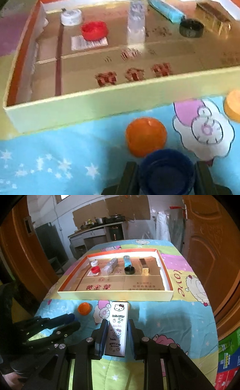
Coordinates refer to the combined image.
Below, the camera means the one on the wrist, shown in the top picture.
Point (100, 79) vs the blue cap located at (166, 177), which is nearer the lens?
=> the blue cap located at (166, 177)
From the camera, how far is point (38, 32)?
=> approx. 287 mm
Compared to point (107, 130), how much farther from the lens is point (45, 94)?
=> approx. 32 mm
How far off is point (213, 105) from whoever took this picture?
=> approx. 187 mm
From this vantage point, how far off is point (35, 119)?
=> approx. 171 mm
distance from camera to point (140, 96)?
=> approx. 176 mm
